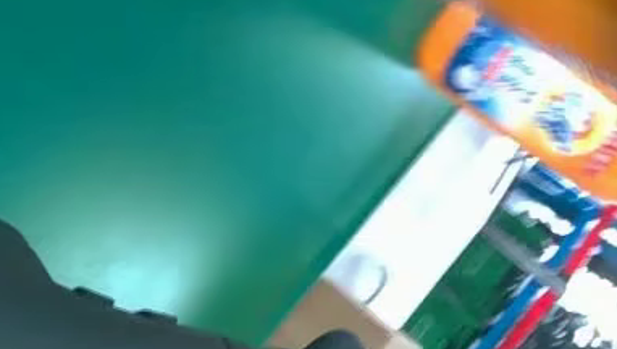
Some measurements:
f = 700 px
So how far is the spot at 593,155 from the spot at 520,120? In m, please.
=> It comes to 0.069 m.
The spot at 593,155 — depth? In m, please.
=> Close to 0.538 m.
What is the depth value of the spot at 564,155? In m, please.
=> Roughly 0.554 m.
From where this photo was taken, how far away is the spot at 541,146? In m, please.
=> I'd estimate 0.566 m.
Where along the depth axis is the spot at 490,110, counting from the camera? In m, please.
=> About 0.590 m.
How far are the spot at 564,155 and the spot at 541,146 from each other? In m, please.
=> Best guess: 0.022 m.
What's the depth to the spot at 520,120? In m, please.
=> It's about 0.571 m away.
